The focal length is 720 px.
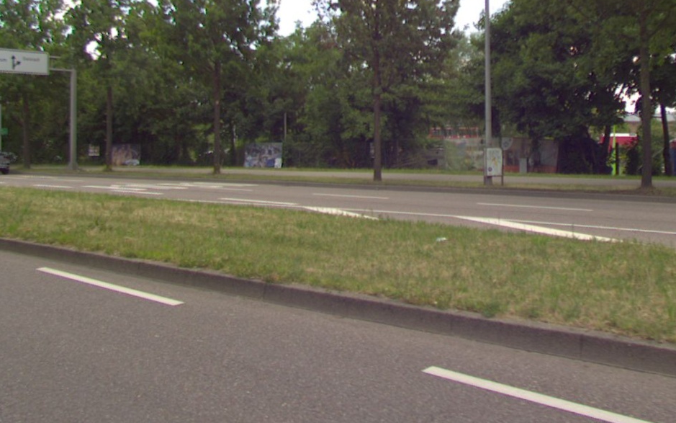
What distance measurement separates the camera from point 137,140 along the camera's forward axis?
56.0 metres

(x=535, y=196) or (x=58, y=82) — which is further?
(x=58, y=82)

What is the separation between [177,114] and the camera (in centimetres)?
5040

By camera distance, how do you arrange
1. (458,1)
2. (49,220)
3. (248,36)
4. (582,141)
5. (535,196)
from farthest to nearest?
(582,141) > (248,36) > (458,1) > (535,196) > (49,220)

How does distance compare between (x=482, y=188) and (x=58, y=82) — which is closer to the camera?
(x=482, y=188)

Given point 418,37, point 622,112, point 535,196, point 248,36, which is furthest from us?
point 248,36

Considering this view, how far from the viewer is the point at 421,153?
45.1m

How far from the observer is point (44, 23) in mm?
45411

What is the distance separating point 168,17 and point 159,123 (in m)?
19.3

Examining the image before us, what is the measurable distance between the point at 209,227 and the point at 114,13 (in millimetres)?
33524

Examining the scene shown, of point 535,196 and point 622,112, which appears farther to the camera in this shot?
point 622,112

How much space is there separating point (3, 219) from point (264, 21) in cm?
2031

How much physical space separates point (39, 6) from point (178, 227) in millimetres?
40938

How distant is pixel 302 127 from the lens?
41.8 meters

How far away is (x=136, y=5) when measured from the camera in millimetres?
37352

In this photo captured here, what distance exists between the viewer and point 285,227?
31.4ft

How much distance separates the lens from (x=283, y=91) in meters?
47.4

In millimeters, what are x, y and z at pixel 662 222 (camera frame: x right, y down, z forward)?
(5346, 180, 11561)

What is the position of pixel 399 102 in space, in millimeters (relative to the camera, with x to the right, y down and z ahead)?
(3454, -5818, 39240)

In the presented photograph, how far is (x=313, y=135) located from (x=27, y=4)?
67.0 feet

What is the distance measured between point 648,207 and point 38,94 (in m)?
40.0

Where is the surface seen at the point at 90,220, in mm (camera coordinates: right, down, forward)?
(-3394, 92, 10283)

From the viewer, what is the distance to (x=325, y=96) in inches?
1541
